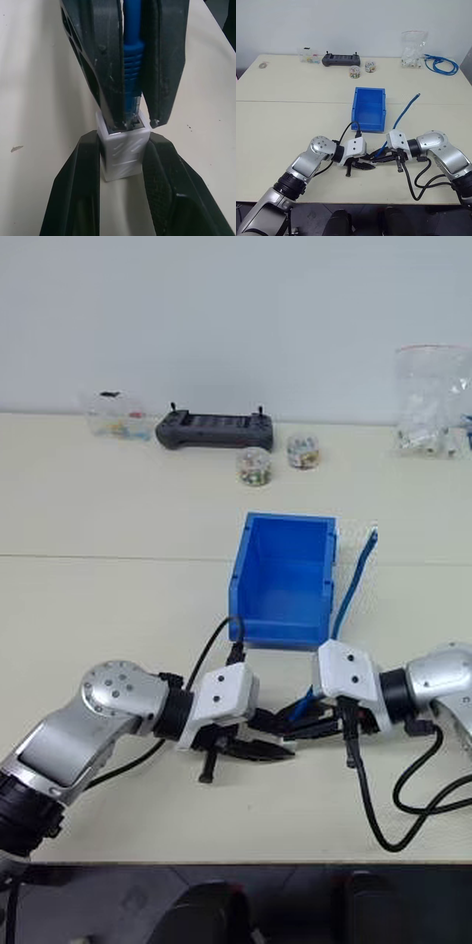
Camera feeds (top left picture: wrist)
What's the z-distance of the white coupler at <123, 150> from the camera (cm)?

8.4 cm

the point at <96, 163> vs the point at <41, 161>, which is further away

The point at <41, 161>

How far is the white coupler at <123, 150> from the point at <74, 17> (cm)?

5.4 cm

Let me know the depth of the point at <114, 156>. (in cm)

8.5 cm

